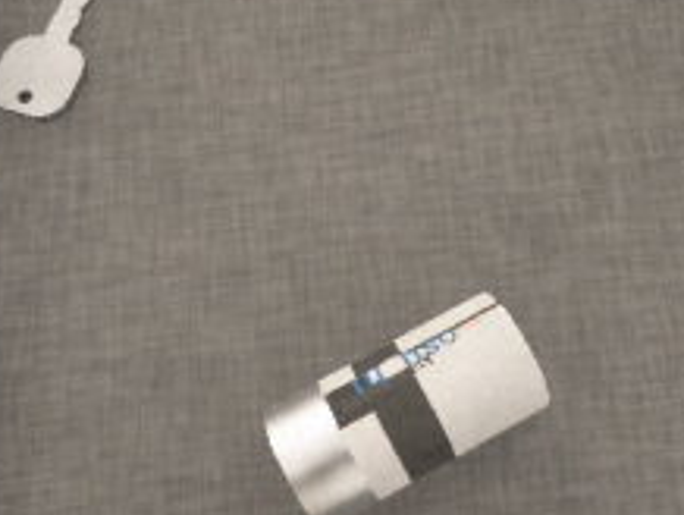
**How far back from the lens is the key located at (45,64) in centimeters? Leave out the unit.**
18.2

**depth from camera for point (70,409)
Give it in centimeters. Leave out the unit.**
15.3

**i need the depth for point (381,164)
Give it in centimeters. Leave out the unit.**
16.4

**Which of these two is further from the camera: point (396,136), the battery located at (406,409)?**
point (396,136)

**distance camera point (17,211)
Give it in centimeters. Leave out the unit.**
17.2

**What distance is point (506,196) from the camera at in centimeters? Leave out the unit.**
15.7

